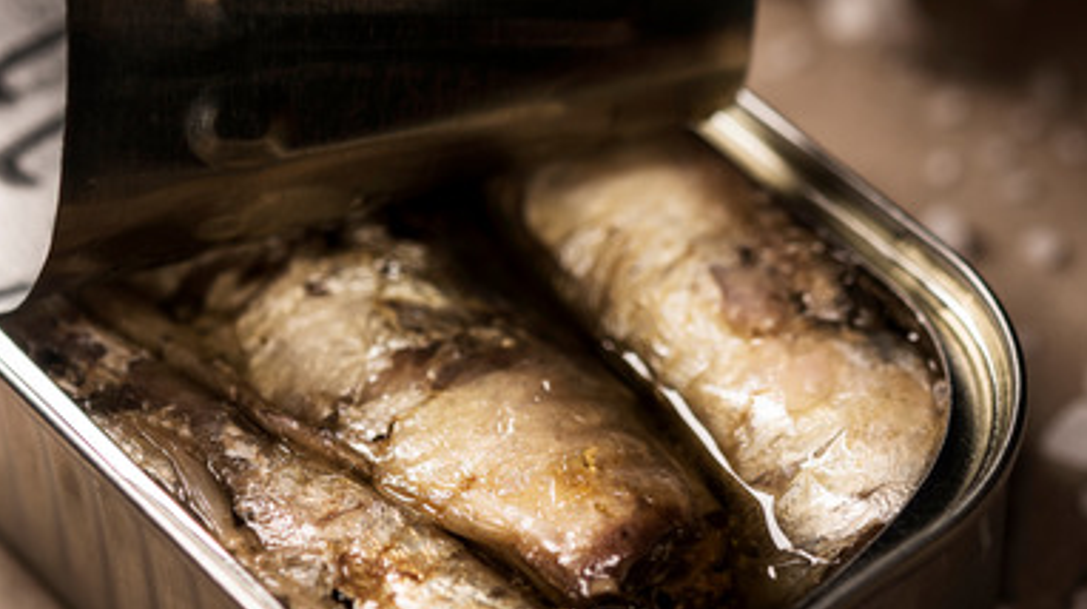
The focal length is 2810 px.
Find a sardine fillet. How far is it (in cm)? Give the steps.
Location: (465, 414)
Endpoints: (220, 266), (721, 579)
Size in the image = sqrt((721 - 220)**2 + (579 - 266)**2) = 591 px
Physical size ~ 4.1 cm
Distance from the camera = focal length * physical size / size in the image = 2810 * 4.1 / 591 = 19.5 cm
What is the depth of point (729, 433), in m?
0.197
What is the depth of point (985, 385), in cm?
19.6
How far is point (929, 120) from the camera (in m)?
0.264
